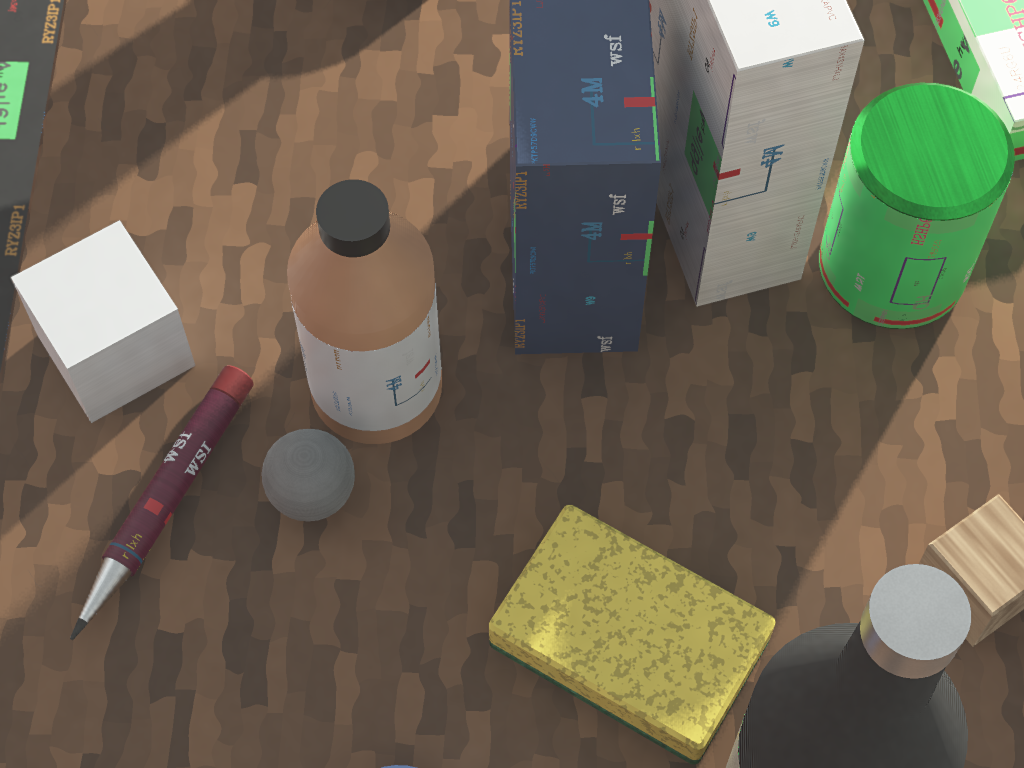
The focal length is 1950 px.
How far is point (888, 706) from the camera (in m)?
0.61
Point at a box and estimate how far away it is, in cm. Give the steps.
Location: (581, 172)
Opposite edges: (510, 177), (659, 177)
Size in pixels = 659 - 510 = 149 px
Actual size ≈ 6.2 cm
Distance from the camera = focal length * actual size / size in pixels = 1950 * 6.2 / 149 = 81.1 cm
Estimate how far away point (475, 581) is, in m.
0.90
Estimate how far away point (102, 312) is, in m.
0.90
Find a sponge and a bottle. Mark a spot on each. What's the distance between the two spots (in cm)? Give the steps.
Sponge: pixel (631, 633), depth ≈ 86.0 cm
Bottle: pixel (366, 316), depth ≈ 82.8 cm
Gap across the image ≈ 18.0 cm
Depth gap = 86.0 - 82.8 = 3.2 cm
Total distance = sqrt(gap across the image^2 + depth gap^2) = sqrt(18.0^2 + 3.2^2) = 18.3 cm
